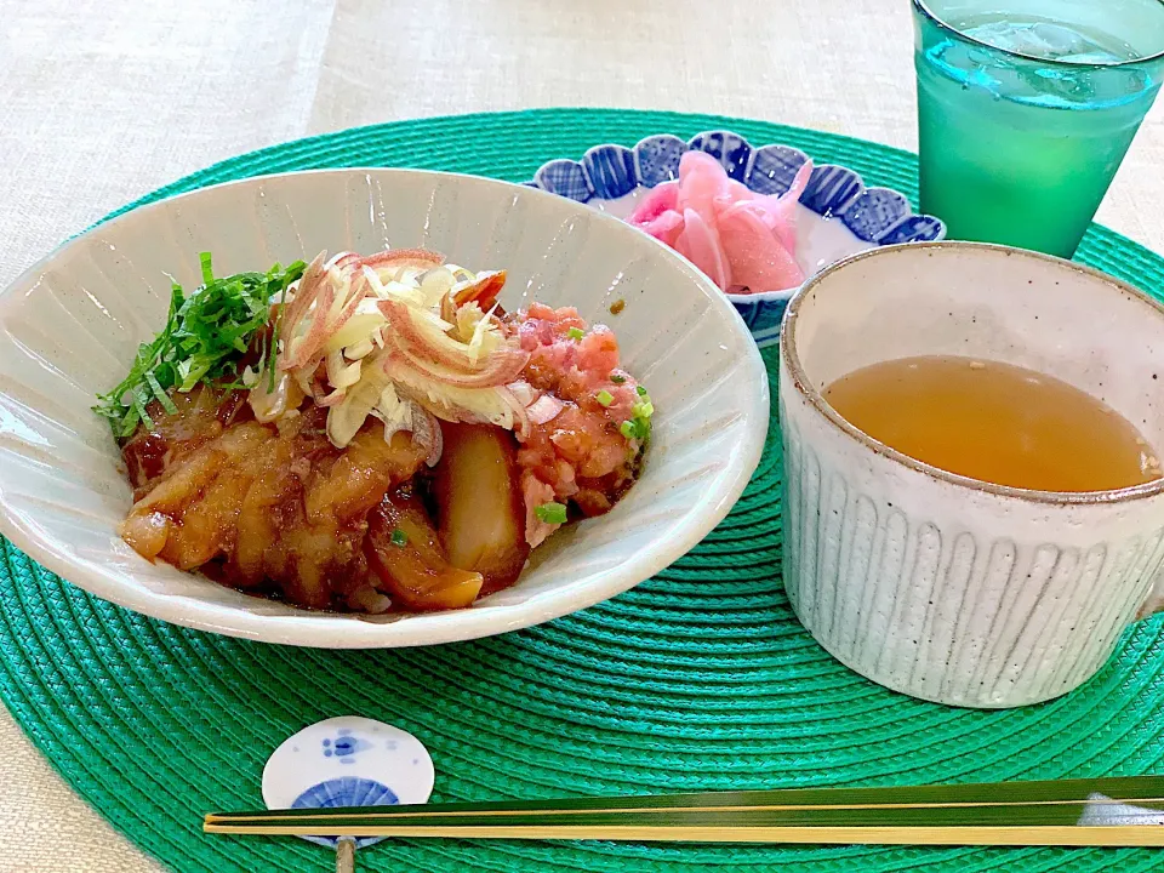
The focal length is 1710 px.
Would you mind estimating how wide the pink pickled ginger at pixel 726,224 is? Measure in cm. 5.2 centimetres.
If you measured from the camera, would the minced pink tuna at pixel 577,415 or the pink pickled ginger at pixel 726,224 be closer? The minced pink tuna.
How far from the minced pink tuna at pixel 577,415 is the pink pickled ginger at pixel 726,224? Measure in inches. 4.4 inches.
